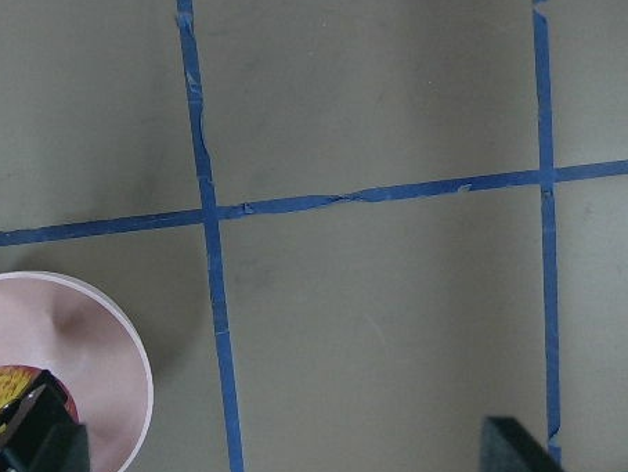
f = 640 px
Does reaching the apple near (0,384) mean moving the hand left or right?
Answer:
Left.
My fingers vs the pink plate near (53,321): how far apart, left to right?
Answer:
Left 136 millimeters.
Checking: how far is the pink plate near (53,321) from my camera right now?
Answer:
~438 millimeters.
What forward distance along the tool axis separates the fingertips from the apple near (0,384)?
Answer:
~182 millimeters.
